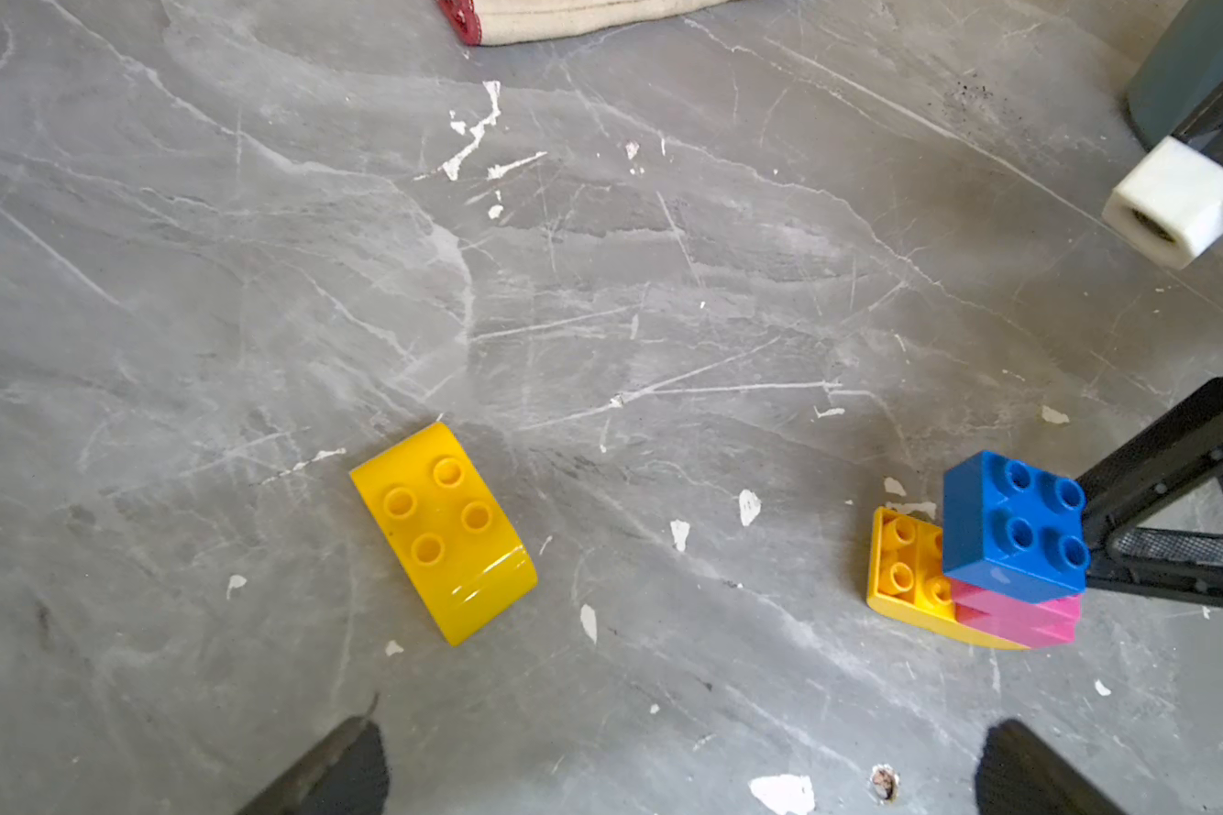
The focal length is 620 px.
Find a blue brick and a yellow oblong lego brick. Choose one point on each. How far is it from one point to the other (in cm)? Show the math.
Blue brick: pixel (1012, 508), depth: about 18.9 cm
Yellow oblong lego brick: pixel (420, 485), depth: about 19.2 cm
Difference across the image: about 18.3 cm
Depth difference = 19.2 - 18.9 = 0.3 cm
Distance = sqrt(difference across the image^2 + depth difference^2) = sqrt(18.3^2 + 0.3^2) = 18.3 cm
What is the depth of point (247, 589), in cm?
18.6
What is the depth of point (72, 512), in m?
0.182
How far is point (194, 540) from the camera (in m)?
0.187
